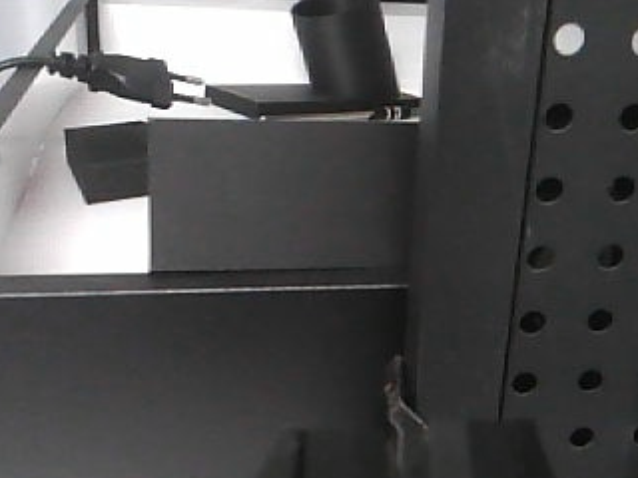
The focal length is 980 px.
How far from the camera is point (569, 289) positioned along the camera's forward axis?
21.2cm

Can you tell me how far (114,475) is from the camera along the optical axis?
0.259 m

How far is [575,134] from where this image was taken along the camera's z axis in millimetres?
198

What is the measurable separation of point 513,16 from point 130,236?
9.31 inches

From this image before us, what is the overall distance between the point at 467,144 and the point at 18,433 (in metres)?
0.135

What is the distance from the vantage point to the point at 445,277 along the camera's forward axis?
0.209m

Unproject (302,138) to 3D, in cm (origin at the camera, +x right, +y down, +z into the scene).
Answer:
(-0.4, -2.6, 25.6)

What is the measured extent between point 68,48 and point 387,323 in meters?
0.285

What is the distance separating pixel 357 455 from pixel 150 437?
0.161 m

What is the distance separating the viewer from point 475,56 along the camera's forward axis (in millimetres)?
189

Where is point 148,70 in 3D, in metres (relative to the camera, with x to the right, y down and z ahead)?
(-0.072, -0.072, 0.427)

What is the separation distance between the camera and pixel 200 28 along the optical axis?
1.972 ft

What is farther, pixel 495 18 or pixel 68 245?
pixel 68 245

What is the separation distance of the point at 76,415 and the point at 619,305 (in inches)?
5.30

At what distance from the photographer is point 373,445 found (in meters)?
0.105

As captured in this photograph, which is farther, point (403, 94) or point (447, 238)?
point (403, 94)

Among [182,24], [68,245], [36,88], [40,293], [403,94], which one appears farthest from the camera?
[182,24]

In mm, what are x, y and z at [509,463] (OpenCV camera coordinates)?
(20, 23, 100)

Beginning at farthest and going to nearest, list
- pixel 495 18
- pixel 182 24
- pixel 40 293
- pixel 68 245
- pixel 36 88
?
pixel 182 24, pixel 36 88, pixel 68 245, pixel 40 293, pixel 495 18

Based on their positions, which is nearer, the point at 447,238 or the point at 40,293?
the point at 447,238

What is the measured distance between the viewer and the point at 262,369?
0.820 ft

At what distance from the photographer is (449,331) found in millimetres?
214

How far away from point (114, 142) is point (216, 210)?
18.7 cm
